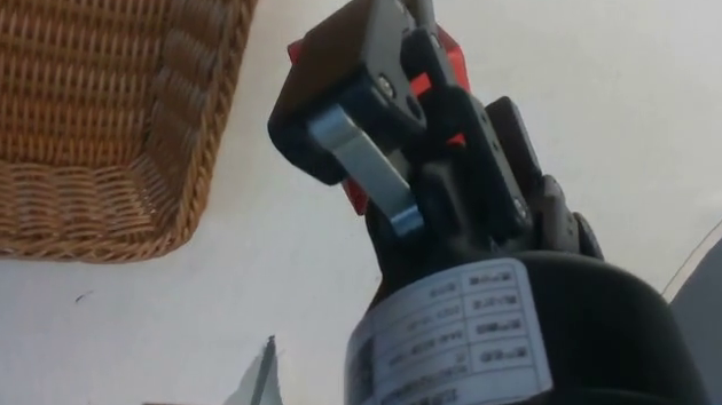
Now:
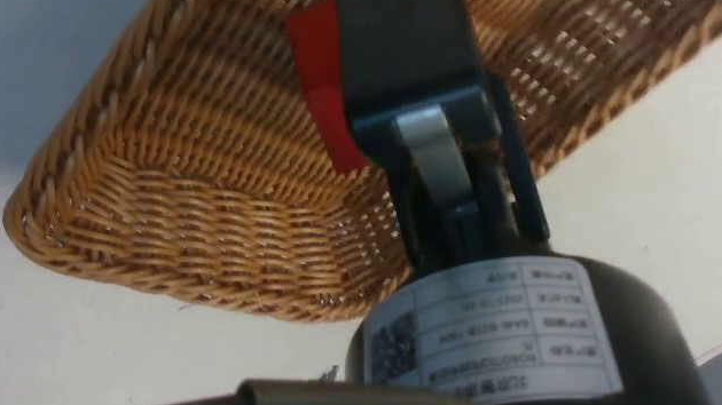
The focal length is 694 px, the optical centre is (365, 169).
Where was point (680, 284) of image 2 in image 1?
[590, 174]
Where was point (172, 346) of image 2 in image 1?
[93, 342]
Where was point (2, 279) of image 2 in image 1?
out of view
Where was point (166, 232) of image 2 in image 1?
out of view
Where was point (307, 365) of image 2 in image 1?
[242, 341]
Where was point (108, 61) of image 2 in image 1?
out of view
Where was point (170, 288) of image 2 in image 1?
out of view
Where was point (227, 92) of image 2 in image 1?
out of view
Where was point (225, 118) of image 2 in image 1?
out of view
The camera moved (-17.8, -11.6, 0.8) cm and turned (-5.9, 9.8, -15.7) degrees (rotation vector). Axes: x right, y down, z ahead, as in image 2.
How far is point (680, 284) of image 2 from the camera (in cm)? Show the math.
Same point in image 1: (590, 174)
Lens distortion: small
With the camera's turn undone = (590, 174) rotated by (5.9, -9.8, 15.7) degrees = (466, 147)
Disparity in x = 466 - 680 = -214 px
Pixels from centre = 466 - 365 = 101 px
Depth = (focal length * move right - pixels from centre * move ahead) / disparity = (694 * (-17.8) - 101 * 0.8) / (-214) = (-12353.2 - 80.8) / (-214) = -12434 / (-214) = 58.1 cm
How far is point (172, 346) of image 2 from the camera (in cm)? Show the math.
Same point in image 1: (93, 342)
Lens distortion: small
With the camera's turn undone = (93, 342) rotated by (5.9, -9.8, 15.7) degrees = (-80, 178)
Disparity in x = -80 - 172 = -252 px
Pixels from centre = -80 - 365 = -445 px
Depth = (focal length * move right - pixels from centre * move ahead) / disparity = (694 * (-17.8) - (-445) * 0.8) / (-252) = (-12353.2 - (-356)) / (-252) = -11997.2 / (-252) = 47.6 cm
